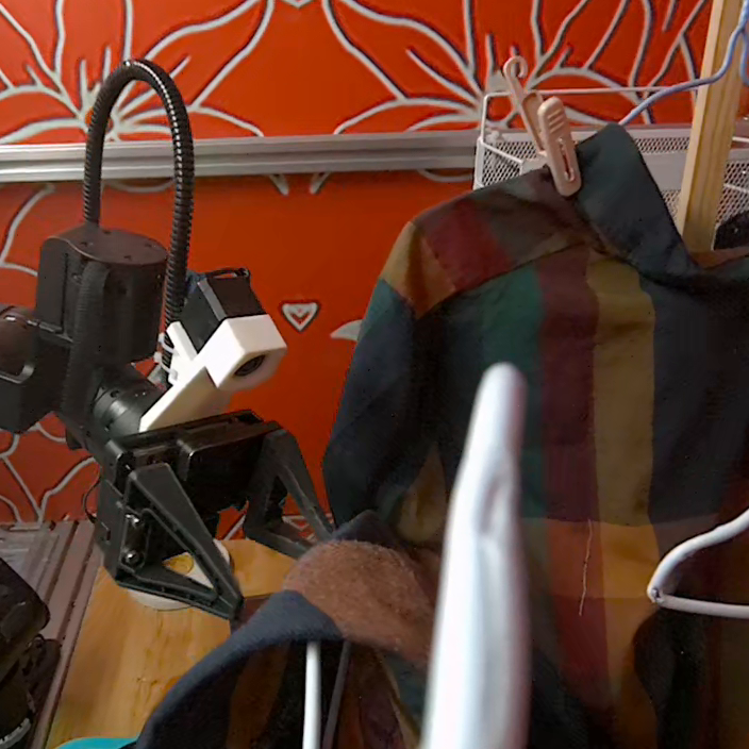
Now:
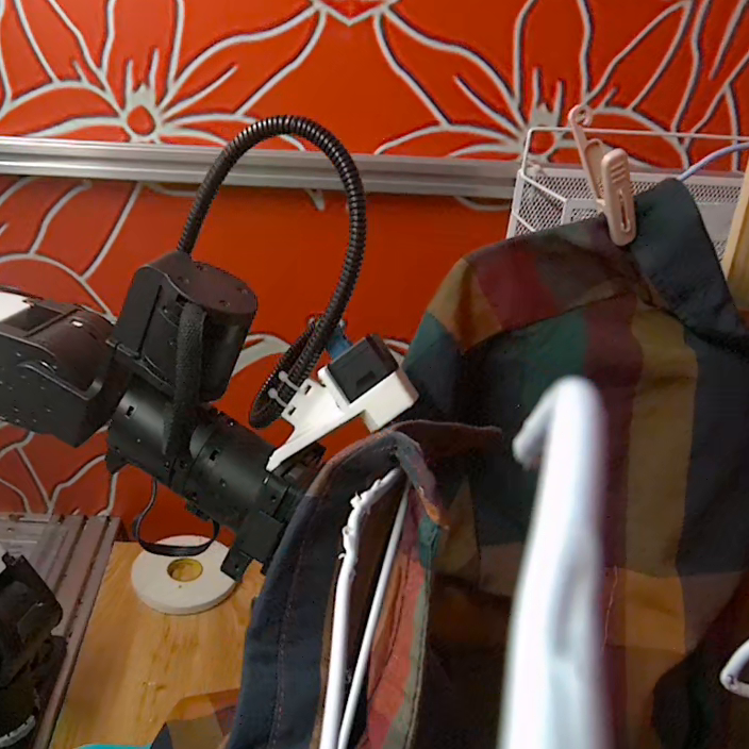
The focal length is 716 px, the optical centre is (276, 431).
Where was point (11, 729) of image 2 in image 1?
[5, 733]
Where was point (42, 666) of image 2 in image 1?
[34, 670]
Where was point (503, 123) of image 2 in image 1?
[460, 93]
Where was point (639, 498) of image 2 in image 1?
[607, 449]
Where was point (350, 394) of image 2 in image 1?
moved
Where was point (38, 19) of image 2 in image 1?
out of view
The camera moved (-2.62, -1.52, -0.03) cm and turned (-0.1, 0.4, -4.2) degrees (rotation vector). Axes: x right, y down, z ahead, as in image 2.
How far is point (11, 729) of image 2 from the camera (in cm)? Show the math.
Match in image 1: (5, 733)
Lens distortion: small, but non-square pixels can throw off triangulation
Depth: about 61.8 cm
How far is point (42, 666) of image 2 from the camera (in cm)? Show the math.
Match in image 1: (34, 670)
Lens distortion: small, but non-square pixels can throw off triangulation
Depth: about 69.6 cm
